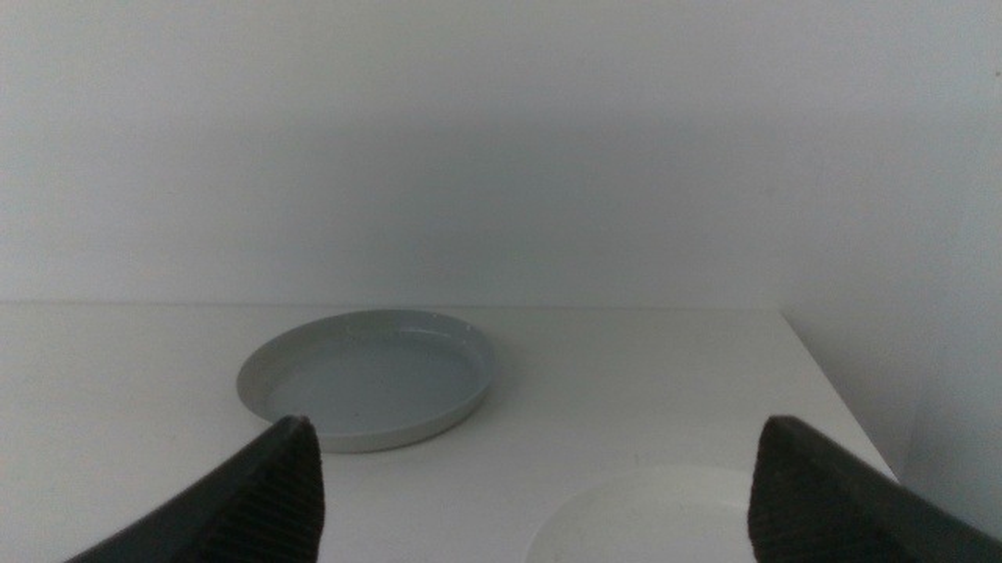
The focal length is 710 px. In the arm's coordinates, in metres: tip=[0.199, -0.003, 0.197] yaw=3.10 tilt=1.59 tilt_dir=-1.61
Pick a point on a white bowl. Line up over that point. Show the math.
White bowl: pixel (650, 515)
Where the gripper would land: below the picture
Offset right in the picture: about 0.071 m
Offset up in the picture: about 0.232 m
Picture right, in the arm's axes = (cos(yaw), sin(yaw)) = (cos(3.10), sin(3.10)) = (-0.999, 0.042)
Picture up, in the arm's axes = (-sin(yaw), cos(yaw)) = (-0.042, -0.999)
Move = offset right * picture right + offset up * picture up = 0.071 * (-0.999, 0.042) + 0.232 * (-0.042, -0.999) = (-0.081, -0.229) m
Goal = tip + move = (0.199, -0.003) + (-0.081, -0.229) = (0.118, -0.232) m
Distance to move = sqrt((-0.081)^2 + (-0.229)^2) = 0.243 m
Lined up before moving (within 0.02 m)? 0.243 >= 0.02, so no
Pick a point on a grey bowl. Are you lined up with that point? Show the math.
Grey bowl: pixel (370, 377)
Where the gripper would land: below the picture
Offset right in the picture: about -0.113 m
Offset up in the picture: about 0.393 m
Picture right, in the arm's axes = (cos(yaw), sin(yaw)) = (cos(3.10), sin(3.10)) = (-0.999, 0.042)
Picture up, in the arm's axes = (-sin(yaw), cos(yaw)) = (-0.042, -0.999)
Move = offset right * picture right + offset up * picture up = -0.113 * (-0.999, 0.042) + 0.393 * (-0.042, -0.999) = (0.096, -0.397) m
Goal = tip + move = (0.199, -0.003) + (0.096, -0.397) = (0.295, -0.400) m
Distance to move = sqrt(0.096^2 + (-0.397)^2) = 0.408 m
Lined up (within 0.02 m)? 0.408 >= 0.02, so no
